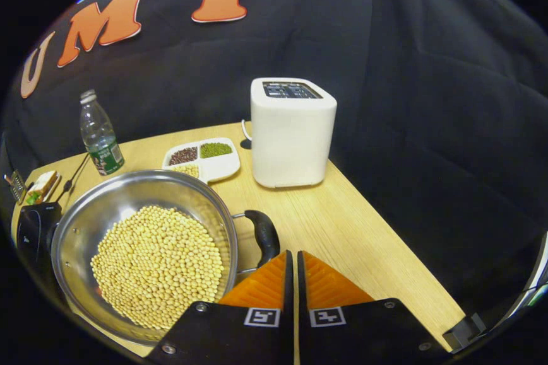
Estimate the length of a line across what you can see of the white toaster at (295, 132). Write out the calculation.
Physical size ≈ 12.1 cm
Edge pixels: (251, 132), (332, 132)
Size in pixels = 332 − 251 = 81 px
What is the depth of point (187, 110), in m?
0.582
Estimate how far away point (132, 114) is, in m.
0.487
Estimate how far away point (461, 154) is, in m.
0.438
